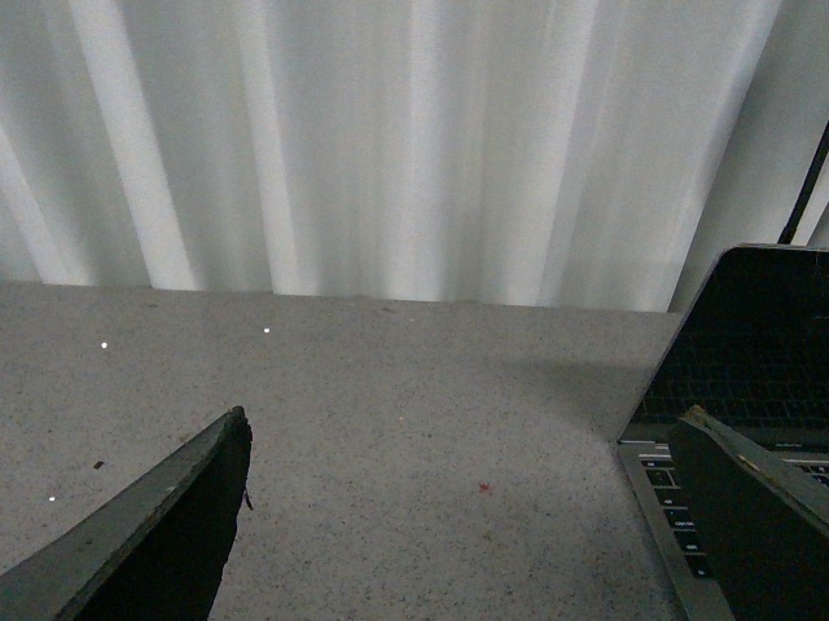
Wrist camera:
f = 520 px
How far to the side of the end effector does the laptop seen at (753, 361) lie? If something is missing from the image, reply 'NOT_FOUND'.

Estimate: 23.3 cm right.

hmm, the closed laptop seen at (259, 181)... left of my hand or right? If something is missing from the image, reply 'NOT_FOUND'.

NOT_FOUND

